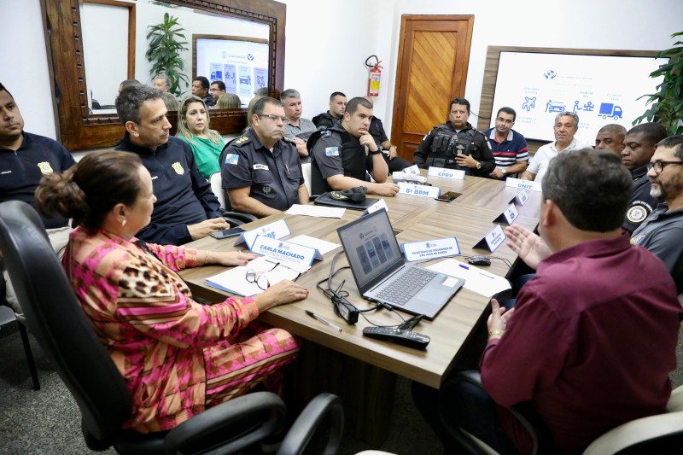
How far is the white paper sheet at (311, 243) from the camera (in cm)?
192.9
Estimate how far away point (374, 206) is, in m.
2.451
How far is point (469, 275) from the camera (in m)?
1.666
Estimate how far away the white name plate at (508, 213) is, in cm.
246.5
